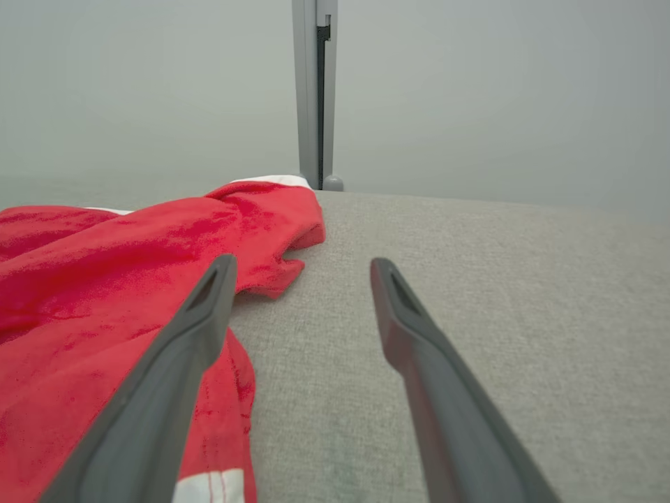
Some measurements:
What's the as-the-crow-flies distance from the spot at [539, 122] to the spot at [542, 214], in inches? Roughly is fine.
11
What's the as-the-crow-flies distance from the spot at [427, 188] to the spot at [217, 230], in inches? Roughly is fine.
18
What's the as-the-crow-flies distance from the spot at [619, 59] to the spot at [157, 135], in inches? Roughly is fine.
29
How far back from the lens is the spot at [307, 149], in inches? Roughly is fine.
24
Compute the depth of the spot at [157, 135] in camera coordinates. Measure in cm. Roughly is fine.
63
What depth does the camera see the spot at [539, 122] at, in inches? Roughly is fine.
21
